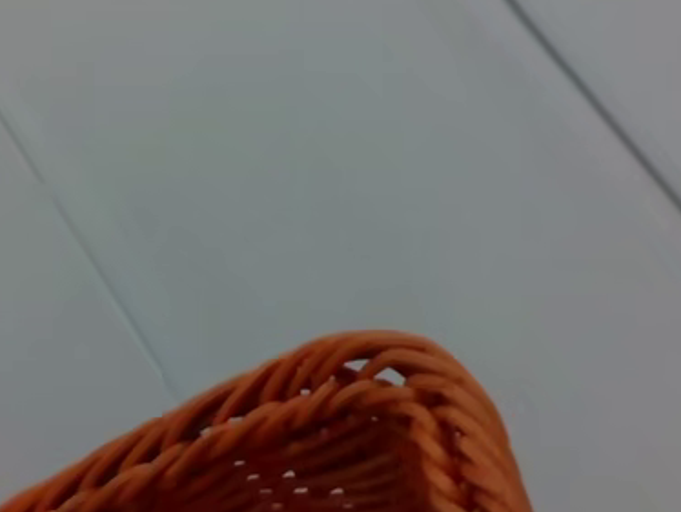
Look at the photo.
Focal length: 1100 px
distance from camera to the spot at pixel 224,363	25 in
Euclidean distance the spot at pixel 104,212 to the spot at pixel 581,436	13 in
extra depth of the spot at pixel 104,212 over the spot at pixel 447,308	6 in
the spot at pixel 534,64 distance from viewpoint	21 in
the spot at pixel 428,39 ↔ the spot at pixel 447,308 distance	5 in
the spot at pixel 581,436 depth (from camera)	21 in
